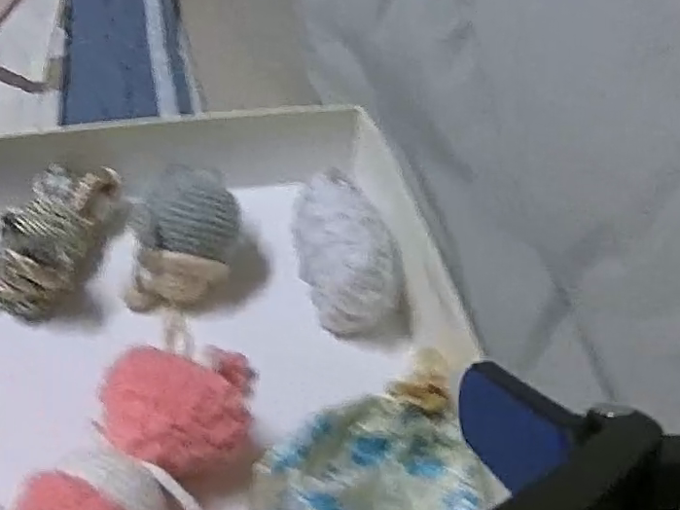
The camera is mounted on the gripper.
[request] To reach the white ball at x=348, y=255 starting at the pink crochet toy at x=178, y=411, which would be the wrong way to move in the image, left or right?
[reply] left
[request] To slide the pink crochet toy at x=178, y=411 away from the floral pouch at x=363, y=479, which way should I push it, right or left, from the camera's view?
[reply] left
